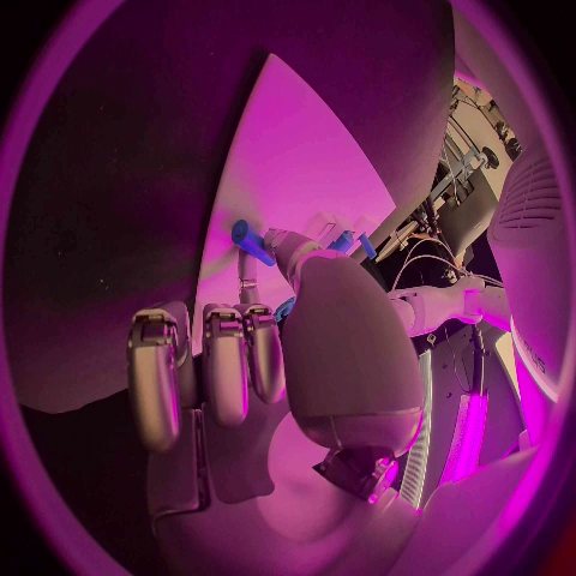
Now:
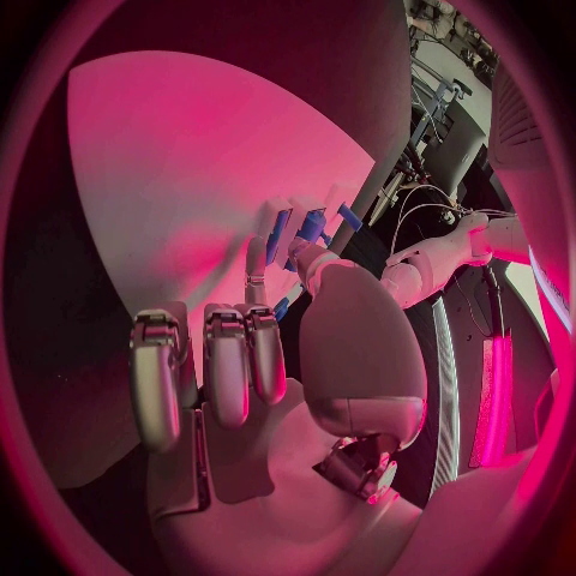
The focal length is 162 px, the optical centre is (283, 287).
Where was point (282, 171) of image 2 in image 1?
[336, 194]
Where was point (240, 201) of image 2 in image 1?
[307, 204]
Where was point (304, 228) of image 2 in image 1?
[337, 241]
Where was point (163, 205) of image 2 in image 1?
[270, 185]
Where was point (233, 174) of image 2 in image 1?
[312, 185]
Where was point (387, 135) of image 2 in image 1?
[411, 187]
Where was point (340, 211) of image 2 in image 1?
[360, 238]
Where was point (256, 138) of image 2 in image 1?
[332, 168]
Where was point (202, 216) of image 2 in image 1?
[284, 204]
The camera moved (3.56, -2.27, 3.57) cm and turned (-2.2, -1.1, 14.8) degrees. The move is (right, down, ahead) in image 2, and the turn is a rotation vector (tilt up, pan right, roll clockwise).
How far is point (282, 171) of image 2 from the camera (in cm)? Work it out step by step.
In image 1: (336, 194)
Lens distortion: too large to triangulate
Depth by eye ≈ 10.8 cm
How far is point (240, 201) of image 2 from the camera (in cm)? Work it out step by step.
In image 1: (307, 204)
Lens distortion: too large to triangulate
Depth by eye ≈ 9.8 cm
